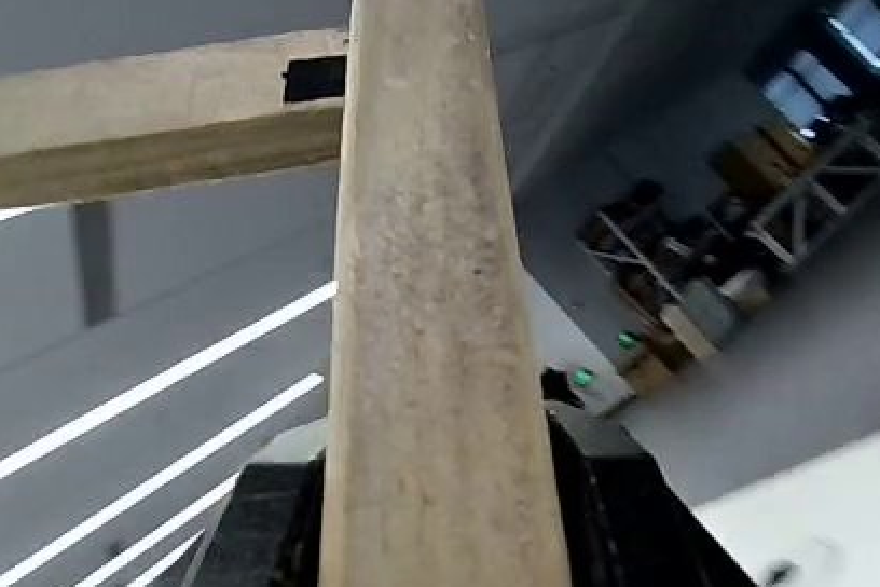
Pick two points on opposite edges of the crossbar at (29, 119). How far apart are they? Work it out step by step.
Physical span ≈ 3.2 cm
Opposite edges: (22, 73), (43, 203)
Apparent span = √((43 - 22)² + (203 - 73)²) = 132 px
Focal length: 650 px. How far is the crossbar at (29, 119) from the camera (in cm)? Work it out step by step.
Distance = focal length × physical span / apparent span = 650 × 3.2 / 132 = 15.8 cm
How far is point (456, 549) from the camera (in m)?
0.06
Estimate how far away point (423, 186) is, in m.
0.08
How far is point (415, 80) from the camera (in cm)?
9.0
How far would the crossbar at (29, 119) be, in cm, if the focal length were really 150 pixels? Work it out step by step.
Distance = focal length × physical span / apparent span = 150 × 3.2 / 132 = 3.6 cm
